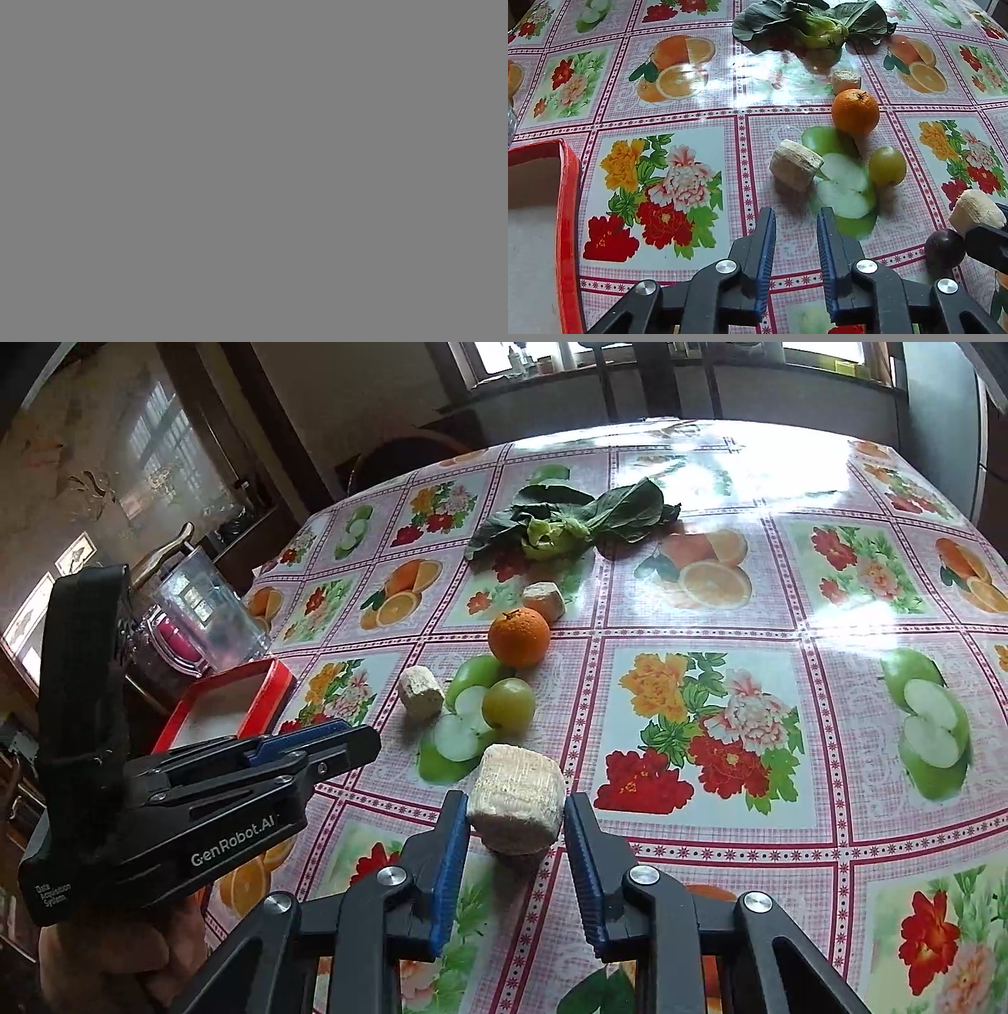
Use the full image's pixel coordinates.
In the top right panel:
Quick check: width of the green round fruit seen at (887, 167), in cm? 2.6 cm
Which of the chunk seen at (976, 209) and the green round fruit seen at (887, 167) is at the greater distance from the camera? The green round fruit
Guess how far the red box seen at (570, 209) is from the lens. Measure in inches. 4.5 in
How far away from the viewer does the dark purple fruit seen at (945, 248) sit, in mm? 132 mm
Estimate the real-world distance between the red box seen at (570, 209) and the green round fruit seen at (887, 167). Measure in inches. 7.8 in
